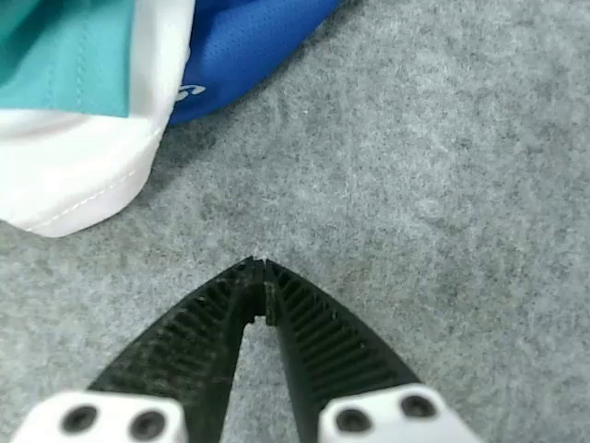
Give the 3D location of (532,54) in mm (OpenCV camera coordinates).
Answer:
(84, -56, 146)

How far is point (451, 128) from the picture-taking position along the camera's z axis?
143mm

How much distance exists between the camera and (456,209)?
142 mm

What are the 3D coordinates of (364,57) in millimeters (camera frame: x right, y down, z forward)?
(25, -54, 144)

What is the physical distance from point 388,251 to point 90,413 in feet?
0.323

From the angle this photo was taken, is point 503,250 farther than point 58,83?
Yes

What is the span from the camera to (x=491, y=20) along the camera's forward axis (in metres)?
0.146

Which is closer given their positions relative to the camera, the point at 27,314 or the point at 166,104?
the point at 166,104

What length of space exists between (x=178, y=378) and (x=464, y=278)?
0.327 ft

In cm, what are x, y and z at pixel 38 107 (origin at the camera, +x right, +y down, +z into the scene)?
(-6.0, -2.6, 10.1)

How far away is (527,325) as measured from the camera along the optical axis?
14.1 centimetres

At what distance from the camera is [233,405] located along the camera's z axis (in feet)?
0.443

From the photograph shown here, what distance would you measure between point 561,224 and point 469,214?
32 millimetres

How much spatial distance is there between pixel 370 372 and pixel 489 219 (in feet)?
0.273

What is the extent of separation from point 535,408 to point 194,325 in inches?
4.66

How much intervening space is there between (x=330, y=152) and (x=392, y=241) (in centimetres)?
3.6

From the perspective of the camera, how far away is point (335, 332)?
9.6 cm

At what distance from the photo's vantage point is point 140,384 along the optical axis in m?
0.079

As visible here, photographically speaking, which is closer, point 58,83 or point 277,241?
point 58,83

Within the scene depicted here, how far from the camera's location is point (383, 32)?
0.474 feet

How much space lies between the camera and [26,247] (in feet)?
0.446
